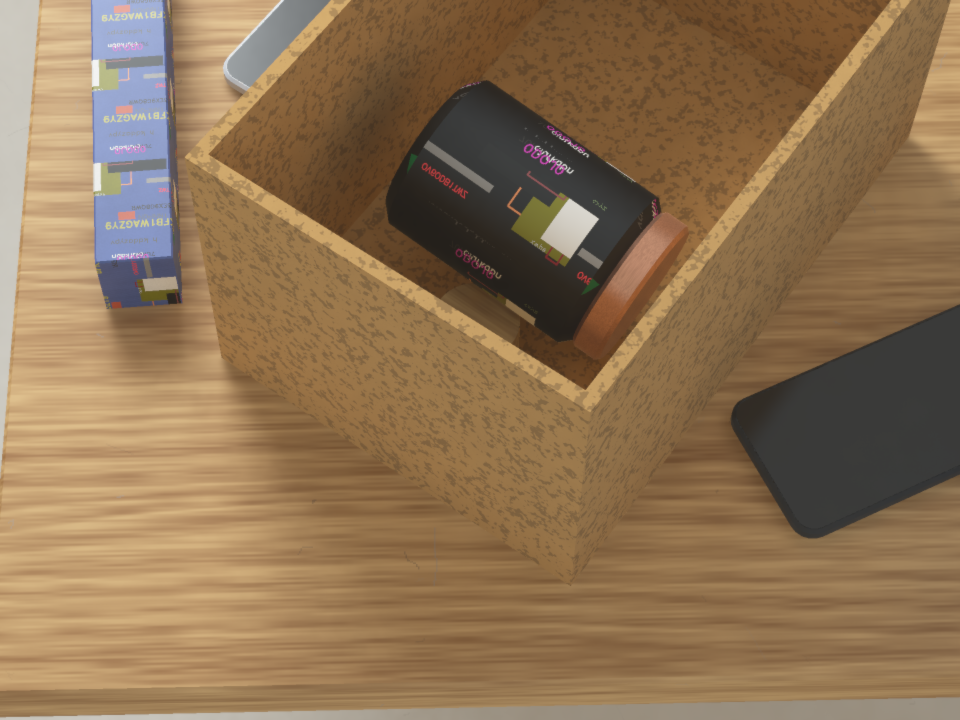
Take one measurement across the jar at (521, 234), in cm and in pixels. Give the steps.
Physical size ≈ 7.8 cm
Edge pixels: (484, 289), (583, 146)
Apparent size = √((583 − 484)² + (289 − 146)²) = 174 px
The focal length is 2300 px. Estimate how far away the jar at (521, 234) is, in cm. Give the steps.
Distance from the camera = focal length × physical size ÷ apparent size = 2300 × 7.8 ÷ 174 = 103.1 cm
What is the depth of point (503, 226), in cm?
100.8
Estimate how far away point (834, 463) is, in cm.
105.5
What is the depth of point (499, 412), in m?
0.937
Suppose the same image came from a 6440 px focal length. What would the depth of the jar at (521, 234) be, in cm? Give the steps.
Distance from the camera = focal length × physical size ÷ apparent size = 6440 × 7.8 ÷ 174 = 288.7 cm
